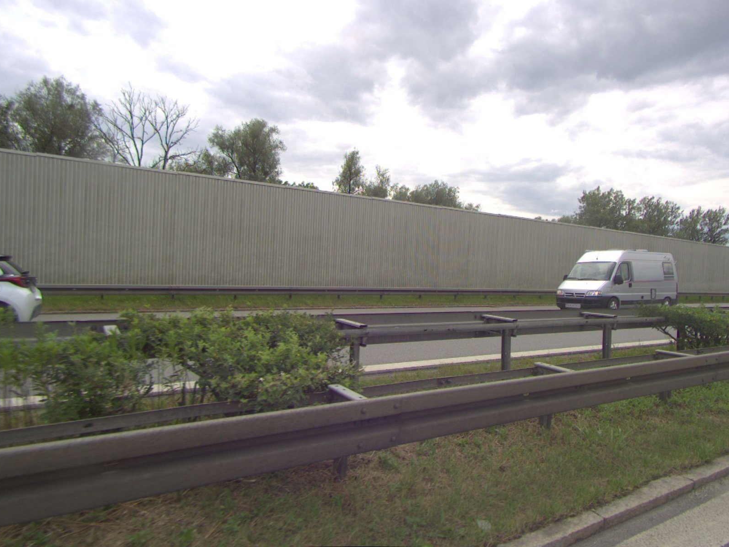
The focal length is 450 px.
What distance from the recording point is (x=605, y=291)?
16863 mm

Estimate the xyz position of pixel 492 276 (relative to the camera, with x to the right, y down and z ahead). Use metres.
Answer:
(6.79, 0.12, 23.92)

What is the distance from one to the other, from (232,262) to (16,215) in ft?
21.6

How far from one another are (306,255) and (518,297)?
1077 cm

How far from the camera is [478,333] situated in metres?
5.54

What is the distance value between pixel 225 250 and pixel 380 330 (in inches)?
536

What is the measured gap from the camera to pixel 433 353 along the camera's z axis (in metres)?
6.57

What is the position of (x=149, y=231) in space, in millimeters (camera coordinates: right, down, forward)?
(-7371, -1372, 15313)

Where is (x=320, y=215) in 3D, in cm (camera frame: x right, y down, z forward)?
(-184, -231, 1852)

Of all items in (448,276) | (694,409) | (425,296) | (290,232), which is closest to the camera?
(694,409)

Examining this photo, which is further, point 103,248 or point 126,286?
point 103,248

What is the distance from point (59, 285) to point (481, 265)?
19407 mm

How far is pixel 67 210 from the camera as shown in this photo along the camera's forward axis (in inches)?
556

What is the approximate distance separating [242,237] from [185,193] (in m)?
2.46

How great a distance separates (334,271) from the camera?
19051 millimetres

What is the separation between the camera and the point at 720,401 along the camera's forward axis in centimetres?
494

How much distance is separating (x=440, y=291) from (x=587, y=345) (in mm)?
13681

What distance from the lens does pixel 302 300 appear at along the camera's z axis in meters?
16.1

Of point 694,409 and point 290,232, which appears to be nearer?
point 694,409

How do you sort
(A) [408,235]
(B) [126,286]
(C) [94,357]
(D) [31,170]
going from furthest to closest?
(A) [408,235], (D) [31,170], (B) [126,286], (C) [94,357]

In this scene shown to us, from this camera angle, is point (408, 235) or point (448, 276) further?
point (448, 276)

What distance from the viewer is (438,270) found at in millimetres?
22065

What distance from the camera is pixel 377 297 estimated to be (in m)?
18.1
